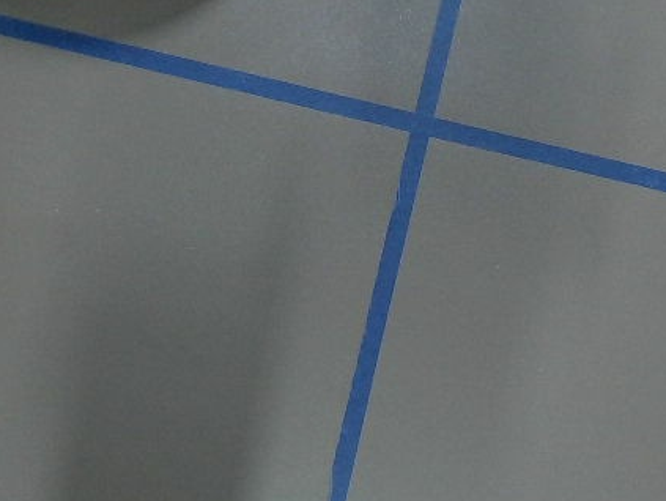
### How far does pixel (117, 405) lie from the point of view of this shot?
35.9 centimeters

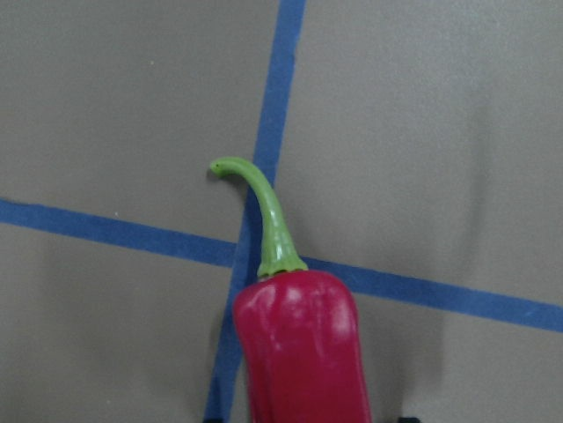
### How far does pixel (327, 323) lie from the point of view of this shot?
12.8 centimeters

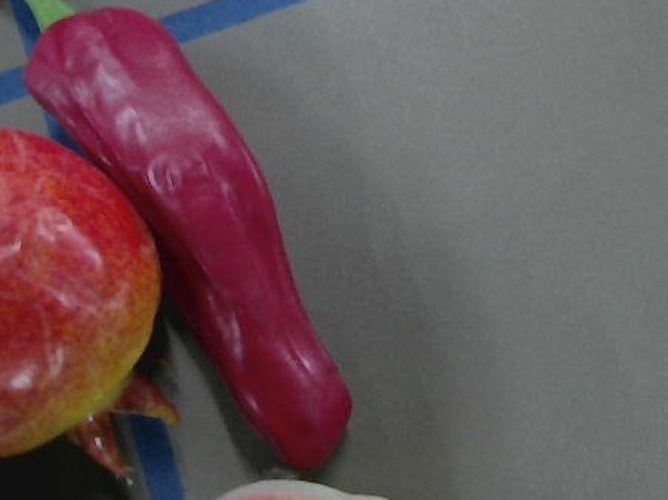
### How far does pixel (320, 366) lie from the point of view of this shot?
18.6 centimeters

